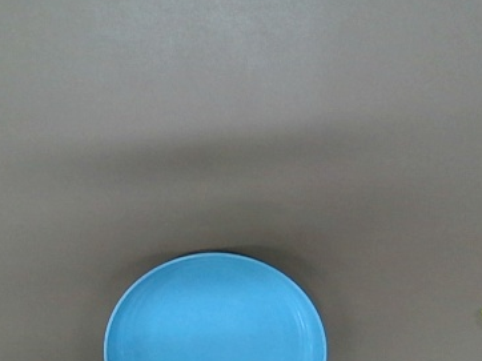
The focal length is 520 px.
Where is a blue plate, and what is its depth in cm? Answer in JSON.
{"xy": [216, 348], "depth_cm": 47.6}
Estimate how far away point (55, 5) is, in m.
0.405
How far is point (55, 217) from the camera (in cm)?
45.0
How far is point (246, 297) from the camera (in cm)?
46.4
